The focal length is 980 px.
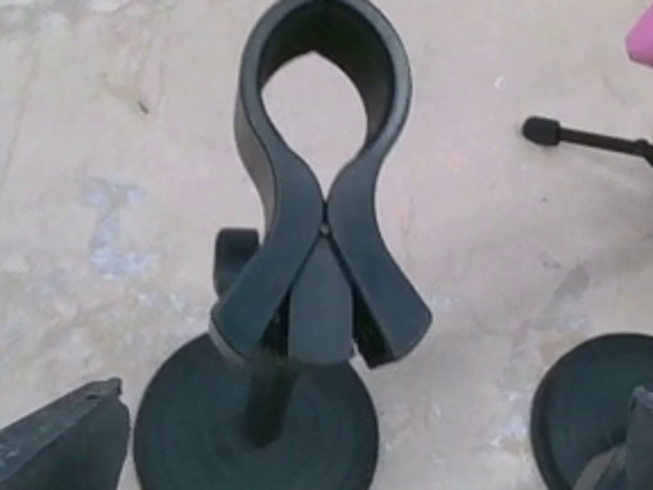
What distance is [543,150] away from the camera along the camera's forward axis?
0.552 meters

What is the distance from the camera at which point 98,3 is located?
1.824ft

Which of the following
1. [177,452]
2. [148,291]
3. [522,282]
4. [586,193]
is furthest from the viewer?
[586,193]

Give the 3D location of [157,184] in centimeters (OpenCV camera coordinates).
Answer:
(-8.4, -3.1, 50.7)

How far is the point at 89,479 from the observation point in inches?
5.26

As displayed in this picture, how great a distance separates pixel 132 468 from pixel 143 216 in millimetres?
128

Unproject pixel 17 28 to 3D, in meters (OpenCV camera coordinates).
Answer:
(-0.163, -0.116, 0.540)

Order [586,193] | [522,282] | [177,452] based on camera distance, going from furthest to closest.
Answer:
[586,193] → [522,282] → [177,452]

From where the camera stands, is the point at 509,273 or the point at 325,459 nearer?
the point at 325,459

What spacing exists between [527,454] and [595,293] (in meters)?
0.100

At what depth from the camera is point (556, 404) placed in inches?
18.25

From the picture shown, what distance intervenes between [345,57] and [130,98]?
286mm

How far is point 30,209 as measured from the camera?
491 mm

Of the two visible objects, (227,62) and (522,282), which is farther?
(227,62)

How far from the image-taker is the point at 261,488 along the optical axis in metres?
0.426

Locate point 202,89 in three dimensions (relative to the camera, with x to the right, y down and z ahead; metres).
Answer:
(-0.065, -0.084, 0.538)

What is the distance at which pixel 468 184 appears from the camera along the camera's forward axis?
53.3 centimetres

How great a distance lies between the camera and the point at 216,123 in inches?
20.86

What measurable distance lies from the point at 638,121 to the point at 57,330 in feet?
1.144

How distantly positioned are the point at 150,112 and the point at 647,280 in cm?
28.2

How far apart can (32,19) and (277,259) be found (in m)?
0.364

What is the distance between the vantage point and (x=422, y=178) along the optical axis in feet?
1.742

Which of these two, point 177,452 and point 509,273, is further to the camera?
point 509,273
